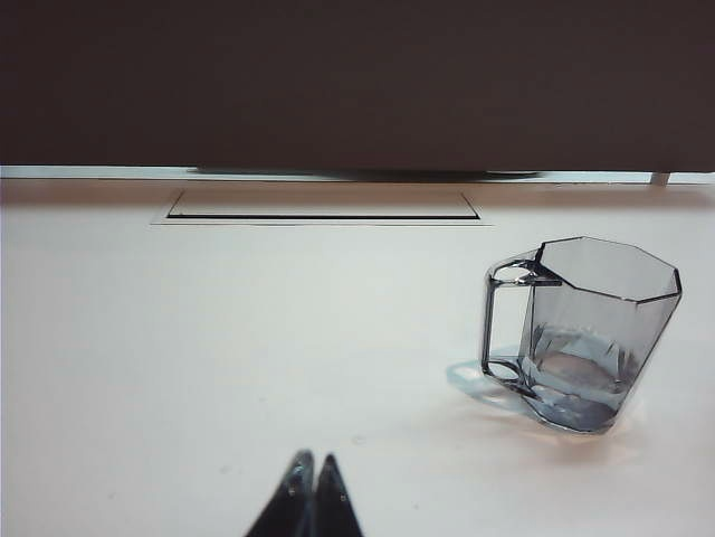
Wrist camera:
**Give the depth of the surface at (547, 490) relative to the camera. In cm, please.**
28.1 centimeters

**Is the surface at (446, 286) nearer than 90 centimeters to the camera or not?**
Yes

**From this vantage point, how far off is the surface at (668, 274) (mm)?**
298 millimeters

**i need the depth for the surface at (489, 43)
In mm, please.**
646 millimeters

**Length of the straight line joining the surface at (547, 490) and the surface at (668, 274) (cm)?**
14.2 centimeters

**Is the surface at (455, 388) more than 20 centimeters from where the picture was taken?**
Yes

